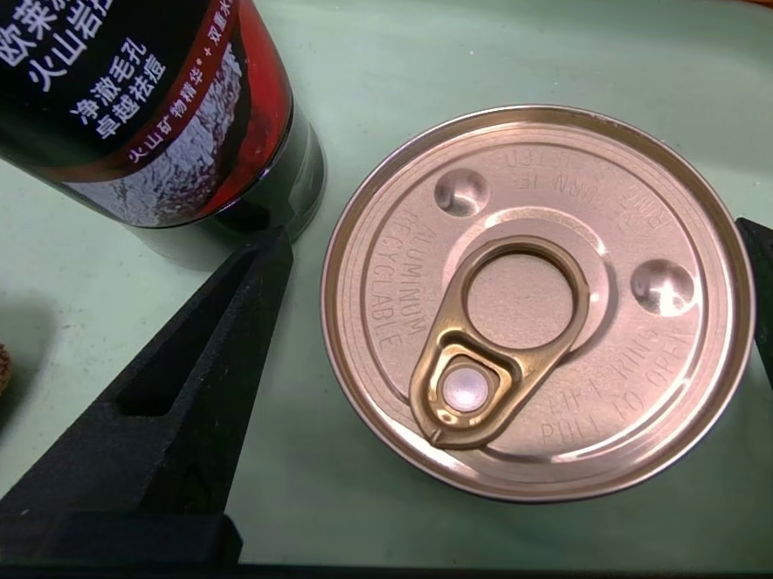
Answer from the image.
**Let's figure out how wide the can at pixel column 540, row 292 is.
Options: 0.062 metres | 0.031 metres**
0.062 metres

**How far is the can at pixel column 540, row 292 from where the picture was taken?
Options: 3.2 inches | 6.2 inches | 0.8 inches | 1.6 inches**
3.2 inches

